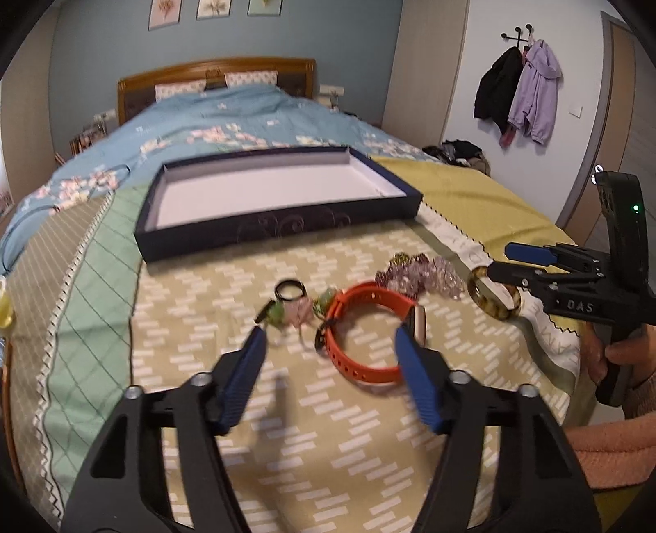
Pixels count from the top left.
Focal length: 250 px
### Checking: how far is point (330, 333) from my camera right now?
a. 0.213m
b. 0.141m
b. 0.141m

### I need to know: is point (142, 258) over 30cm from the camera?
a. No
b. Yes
a. No

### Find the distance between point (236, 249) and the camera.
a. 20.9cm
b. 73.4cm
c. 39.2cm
a. 20.9cm

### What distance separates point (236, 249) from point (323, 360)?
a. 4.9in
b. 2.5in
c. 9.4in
a. 4.9in

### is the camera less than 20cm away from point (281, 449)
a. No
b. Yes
b. Yes

